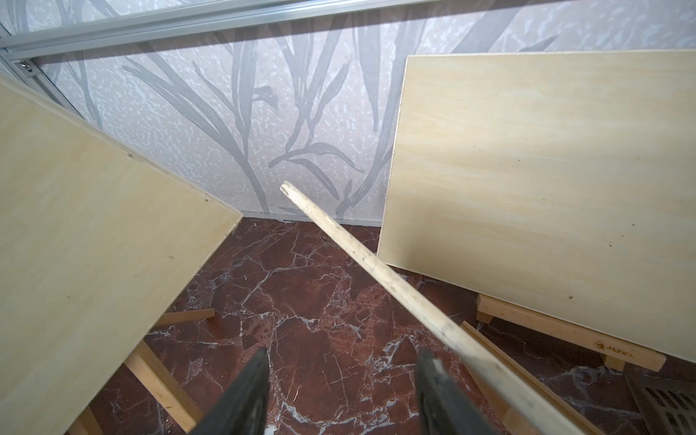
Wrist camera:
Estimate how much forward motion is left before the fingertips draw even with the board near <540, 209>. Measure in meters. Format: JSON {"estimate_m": 0.22}
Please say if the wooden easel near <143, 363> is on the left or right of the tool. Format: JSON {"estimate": "left"}
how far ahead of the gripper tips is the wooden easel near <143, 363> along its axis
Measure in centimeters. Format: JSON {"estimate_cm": 9}
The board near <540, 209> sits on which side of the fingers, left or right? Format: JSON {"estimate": "right"}
